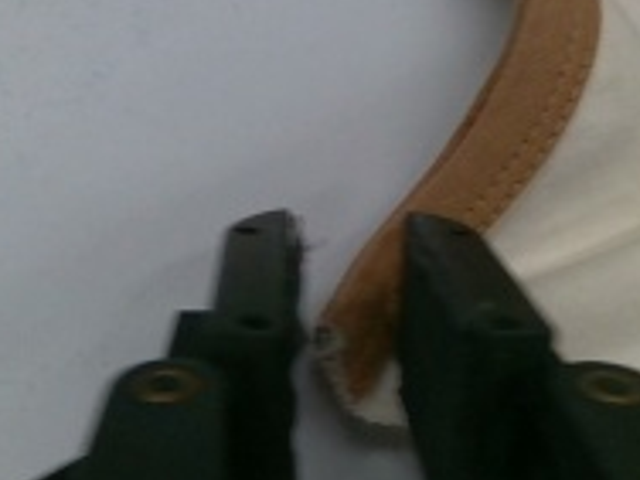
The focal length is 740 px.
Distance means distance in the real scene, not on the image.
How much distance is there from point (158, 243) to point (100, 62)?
4.0 centimetres

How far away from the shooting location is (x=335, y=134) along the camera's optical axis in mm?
130

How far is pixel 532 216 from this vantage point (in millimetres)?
110

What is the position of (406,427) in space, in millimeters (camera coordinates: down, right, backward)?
(26, 12, -101)

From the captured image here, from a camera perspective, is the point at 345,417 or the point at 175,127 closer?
the point at 345,417

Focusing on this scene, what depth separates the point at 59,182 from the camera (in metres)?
0.13

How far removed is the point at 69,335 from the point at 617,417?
0.283ft

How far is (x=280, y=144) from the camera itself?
0.427 feet

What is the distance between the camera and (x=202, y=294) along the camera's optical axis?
0.396 ft

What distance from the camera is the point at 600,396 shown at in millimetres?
69

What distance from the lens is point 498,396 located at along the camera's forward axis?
7.5 cm

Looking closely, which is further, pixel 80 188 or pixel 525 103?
pixel 80 188

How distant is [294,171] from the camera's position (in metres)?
0.13

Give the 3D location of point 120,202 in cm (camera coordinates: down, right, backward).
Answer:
(-0.6, -3.5, -12.8)

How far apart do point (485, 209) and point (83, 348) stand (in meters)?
0.07

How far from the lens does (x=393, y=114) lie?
0.13 meters

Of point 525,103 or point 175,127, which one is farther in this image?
point 175,127

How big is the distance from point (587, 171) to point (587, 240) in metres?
0.01

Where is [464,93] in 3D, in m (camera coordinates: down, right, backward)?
(-0.025, 0.025, -0.131)

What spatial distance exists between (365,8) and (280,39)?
0.02 m
